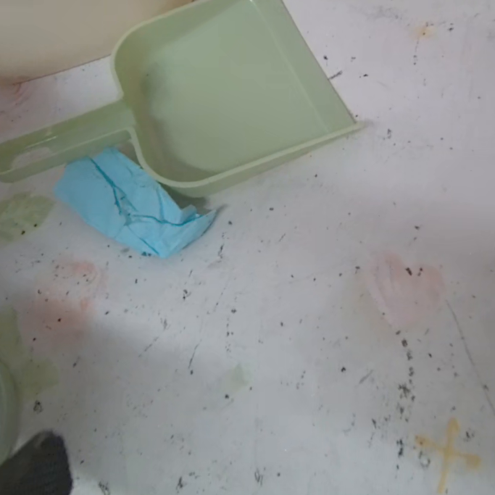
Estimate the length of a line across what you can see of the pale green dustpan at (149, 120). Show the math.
Actual size ~ 18.1 cm
Edges: (10, 181), (310, 50)
Size in pixels = sqrt((310 - 10)**2 + (181 - 50)**2) = 327 px
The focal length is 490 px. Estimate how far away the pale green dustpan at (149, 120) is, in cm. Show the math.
Depth = focal length * actual size / size in pixels = 490 * 18.1 / 327 = 27.1 cm
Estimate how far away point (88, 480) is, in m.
0.217
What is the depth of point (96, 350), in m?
0.241
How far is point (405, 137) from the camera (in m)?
0.264
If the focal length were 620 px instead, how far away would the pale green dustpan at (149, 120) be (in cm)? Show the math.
Depth = focal length * actual size / size in pixels = 620 * 18.1 / 327 = 34.3 cm
